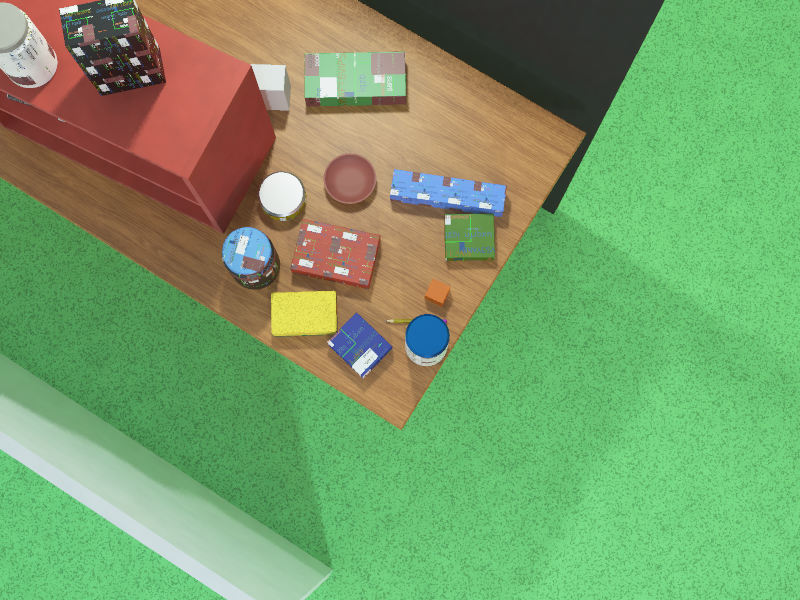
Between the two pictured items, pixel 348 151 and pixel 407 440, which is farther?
pixel 407 440

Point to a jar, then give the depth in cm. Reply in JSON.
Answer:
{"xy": [251, 258], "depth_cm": 174.6}

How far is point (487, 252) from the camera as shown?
72.48 inches

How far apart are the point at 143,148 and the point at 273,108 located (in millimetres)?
394

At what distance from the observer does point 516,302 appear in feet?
8.425

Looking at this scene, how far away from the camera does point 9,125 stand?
190.0cm

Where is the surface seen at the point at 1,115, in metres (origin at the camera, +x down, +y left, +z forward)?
(-0.331, 0.715, 1.869)

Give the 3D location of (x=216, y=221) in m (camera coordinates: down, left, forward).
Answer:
(-0.135, 0.316, 1.795)

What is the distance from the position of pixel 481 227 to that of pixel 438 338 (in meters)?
0.244

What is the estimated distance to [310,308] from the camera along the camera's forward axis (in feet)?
5.954

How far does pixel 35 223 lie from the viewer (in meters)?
2.610

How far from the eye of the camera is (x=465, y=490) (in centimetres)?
247.9

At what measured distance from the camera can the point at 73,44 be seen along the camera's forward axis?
4.649 ft

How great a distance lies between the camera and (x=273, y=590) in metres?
1.576

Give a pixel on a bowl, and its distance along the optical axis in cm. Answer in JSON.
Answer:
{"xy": [349, 178], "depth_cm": 189.0}

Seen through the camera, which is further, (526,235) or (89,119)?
(526,235)

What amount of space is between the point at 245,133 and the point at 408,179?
306 mm

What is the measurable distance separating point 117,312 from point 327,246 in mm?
934

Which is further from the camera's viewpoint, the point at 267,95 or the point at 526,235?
the point at 526,235
